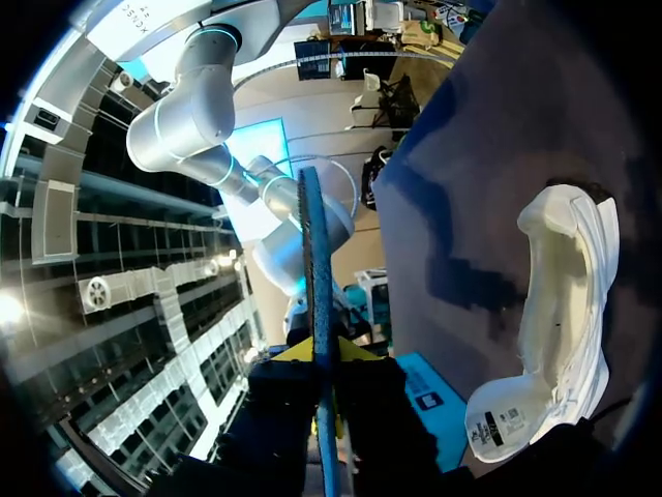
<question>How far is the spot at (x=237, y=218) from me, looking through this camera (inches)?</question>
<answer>70.9 inches.</answer>
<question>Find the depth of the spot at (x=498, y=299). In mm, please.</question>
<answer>263 millimetres.</answer>
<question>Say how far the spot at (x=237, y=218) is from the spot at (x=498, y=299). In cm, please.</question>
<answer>191.4 centimetres.</answer>
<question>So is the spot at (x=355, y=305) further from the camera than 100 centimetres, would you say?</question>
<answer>Yes.</answer>
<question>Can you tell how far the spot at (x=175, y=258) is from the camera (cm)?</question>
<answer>421.0 centimetres.</answer>
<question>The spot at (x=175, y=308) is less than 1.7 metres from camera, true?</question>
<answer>No.</answer>
